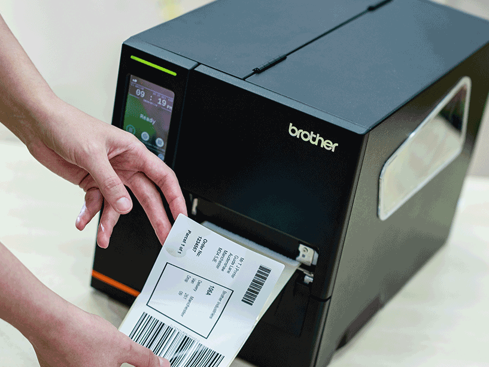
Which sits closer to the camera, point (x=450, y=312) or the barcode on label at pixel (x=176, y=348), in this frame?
the barcode on label at pixel (x=176, y=348)
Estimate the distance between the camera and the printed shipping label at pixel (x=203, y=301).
roughly 1106 mm
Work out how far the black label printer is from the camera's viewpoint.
roughly 1061 mm
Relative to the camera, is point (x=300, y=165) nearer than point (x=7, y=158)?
yes
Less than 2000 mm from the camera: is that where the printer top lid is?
yes
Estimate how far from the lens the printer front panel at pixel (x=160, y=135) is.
roughly 1139 mm
